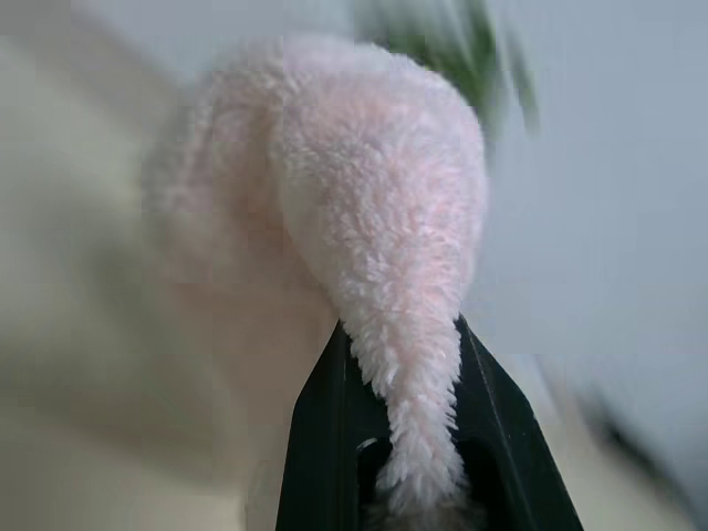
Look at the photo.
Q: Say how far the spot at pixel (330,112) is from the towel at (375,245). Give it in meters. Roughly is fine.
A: 0.04 meters or so.
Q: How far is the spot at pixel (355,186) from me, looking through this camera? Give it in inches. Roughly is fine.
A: Roughly 3 inches from the viewpoint.
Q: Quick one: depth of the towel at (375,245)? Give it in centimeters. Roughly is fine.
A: Looks like 7 centimeters.
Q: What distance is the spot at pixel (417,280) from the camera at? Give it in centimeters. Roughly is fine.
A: Estimated at 7 centimeters.
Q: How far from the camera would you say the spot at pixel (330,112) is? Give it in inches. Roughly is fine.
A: Depth: 4 inches.
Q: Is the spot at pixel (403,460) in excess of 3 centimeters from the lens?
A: Yes.
